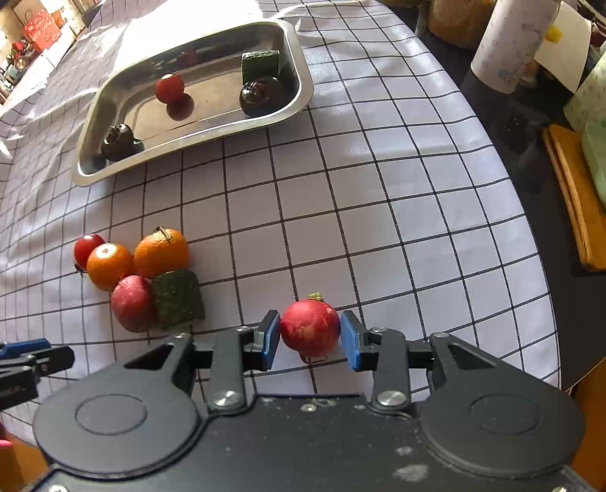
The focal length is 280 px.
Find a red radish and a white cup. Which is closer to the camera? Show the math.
Red radish: at (310, 327), depth ≈ 12.6 cm
White cup: at (511, 49), depth ≈ 18.4 cm
Depths: 12.6 < 18.4
Closer: red radish
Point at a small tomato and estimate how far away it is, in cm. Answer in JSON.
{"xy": [169, 88], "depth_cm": 23.7}
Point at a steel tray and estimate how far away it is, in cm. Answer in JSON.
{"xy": [303, 102], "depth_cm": 20.4}
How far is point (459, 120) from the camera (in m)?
0.228
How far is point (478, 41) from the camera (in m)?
0.245
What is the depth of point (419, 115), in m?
0.233
